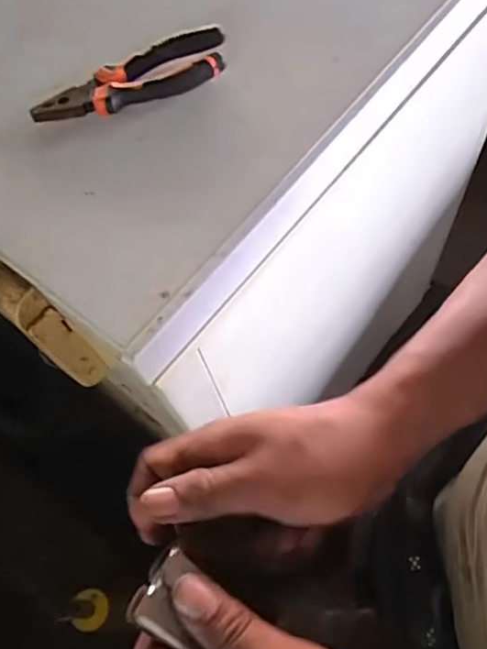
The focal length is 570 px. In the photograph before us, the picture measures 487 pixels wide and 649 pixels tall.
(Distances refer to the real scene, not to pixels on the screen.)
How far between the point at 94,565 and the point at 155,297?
0.97 m

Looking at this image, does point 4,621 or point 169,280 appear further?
point 4,621

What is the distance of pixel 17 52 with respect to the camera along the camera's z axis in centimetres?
49.4

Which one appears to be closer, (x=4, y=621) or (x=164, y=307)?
(x=164, y=307)

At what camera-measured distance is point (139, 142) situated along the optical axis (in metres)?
0.43

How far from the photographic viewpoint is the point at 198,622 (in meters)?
0.24

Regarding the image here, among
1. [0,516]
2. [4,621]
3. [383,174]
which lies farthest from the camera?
[0,516]

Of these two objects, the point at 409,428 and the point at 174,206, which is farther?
the point at 174,206

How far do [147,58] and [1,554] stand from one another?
101.0cm

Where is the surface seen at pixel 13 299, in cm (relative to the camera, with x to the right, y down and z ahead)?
(-15.9, -1.7, 39.8)

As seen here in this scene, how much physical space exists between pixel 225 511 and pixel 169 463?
4.3 centimetres

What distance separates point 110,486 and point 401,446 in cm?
108.6

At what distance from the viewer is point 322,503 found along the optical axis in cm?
26.2

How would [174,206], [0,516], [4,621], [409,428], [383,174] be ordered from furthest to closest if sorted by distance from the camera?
[0,516] → [4,621] → [383,174] → [174,206] → [409,428]

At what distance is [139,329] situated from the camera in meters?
0.37

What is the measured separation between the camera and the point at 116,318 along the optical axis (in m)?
0.37

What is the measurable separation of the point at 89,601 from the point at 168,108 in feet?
3.13

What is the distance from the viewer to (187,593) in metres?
0.24

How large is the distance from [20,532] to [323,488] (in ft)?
3.52

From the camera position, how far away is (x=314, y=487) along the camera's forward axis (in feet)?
0.85

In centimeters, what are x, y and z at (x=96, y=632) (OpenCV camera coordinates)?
(-28.0, 59.1, 108.9)

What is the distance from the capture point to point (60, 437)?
127.8 centimetres

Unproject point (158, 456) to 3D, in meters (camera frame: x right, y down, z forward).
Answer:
(-0.045, 0.069, 0.298)
